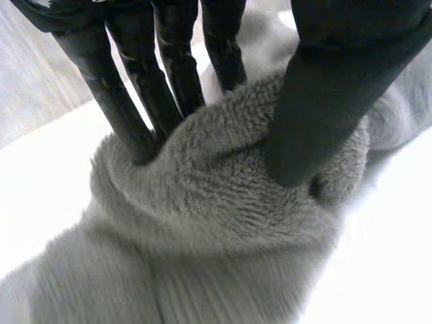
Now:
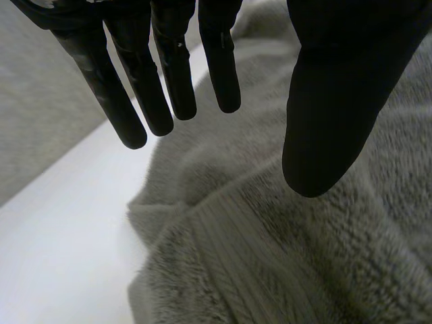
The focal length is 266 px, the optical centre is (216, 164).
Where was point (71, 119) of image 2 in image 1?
[38, 109]
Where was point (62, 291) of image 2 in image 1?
out of view
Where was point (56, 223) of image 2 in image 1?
out of view
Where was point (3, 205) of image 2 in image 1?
out of view
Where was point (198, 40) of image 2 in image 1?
hidden
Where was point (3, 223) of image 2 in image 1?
out of view
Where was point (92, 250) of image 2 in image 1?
[12, 220]
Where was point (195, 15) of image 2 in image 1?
hidden
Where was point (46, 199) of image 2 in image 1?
out of view
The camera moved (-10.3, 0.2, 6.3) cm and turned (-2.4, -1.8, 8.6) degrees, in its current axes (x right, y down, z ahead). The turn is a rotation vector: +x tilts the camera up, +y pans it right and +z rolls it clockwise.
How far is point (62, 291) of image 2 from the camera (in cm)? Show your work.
Same point in image 1: out of view, so can't triangulate
Depth: about 25.7 cm
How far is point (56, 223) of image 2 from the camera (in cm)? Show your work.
Same point in image 1: out of view, so can't triangulate
Depth: about 35.3 cm
